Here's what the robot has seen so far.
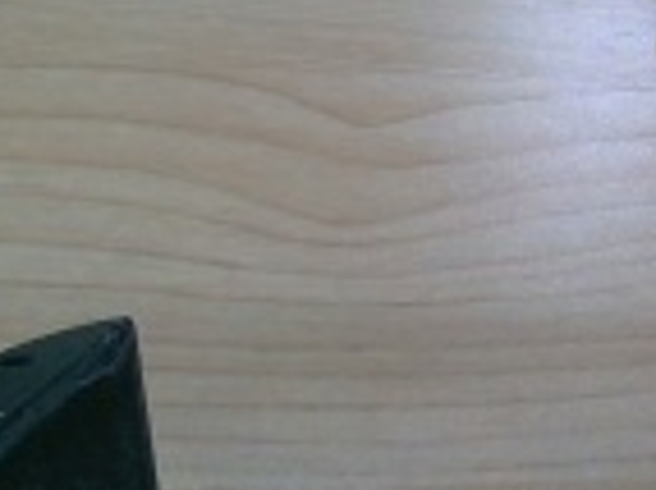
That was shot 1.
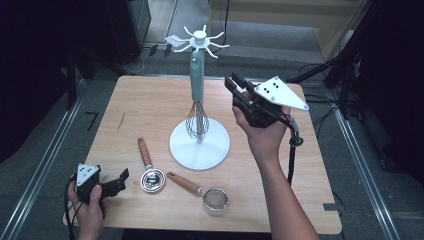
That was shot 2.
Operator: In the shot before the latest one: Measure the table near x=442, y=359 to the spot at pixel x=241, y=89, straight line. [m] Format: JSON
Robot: {"result_m": 0.068}
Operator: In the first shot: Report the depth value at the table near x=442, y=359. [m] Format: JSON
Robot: {"result_m": 0.141}
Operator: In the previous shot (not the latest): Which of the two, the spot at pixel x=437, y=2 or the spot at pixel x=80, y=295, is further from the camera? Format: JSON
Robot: {"result": "spot at pixel x=437, y=2"}
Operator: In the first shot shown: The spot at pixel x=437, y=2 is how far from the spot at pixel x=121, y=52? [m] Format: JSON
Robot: {"result_m": 0.060}
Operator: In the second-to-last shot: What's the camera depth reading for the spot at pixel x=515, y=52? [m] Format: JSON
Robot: {"result_m": 0.192}
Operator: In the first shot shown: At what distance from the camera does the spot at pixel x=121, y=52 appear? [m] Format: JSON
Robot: {"result_m": 0.191}
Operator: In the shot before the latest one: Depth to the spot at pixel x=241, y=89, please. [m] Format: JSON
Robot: {"result_m": 0.184}
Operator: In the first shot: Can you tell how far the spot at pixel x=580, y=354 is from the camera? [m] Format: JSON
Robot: {"result_m": 0.140}
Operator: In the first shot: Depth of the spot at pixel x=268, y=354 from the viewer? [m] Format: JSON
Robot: {"result_m": 0.142}
